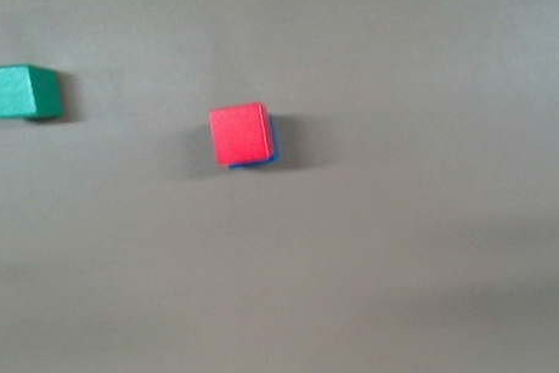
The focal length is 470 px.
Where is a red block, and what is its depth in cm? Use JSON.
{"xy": [238, 133], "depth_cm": 43.6}
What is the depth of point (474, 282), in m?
0.549
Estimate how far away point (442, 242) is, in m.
0.539
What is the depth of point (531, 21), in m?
0.479
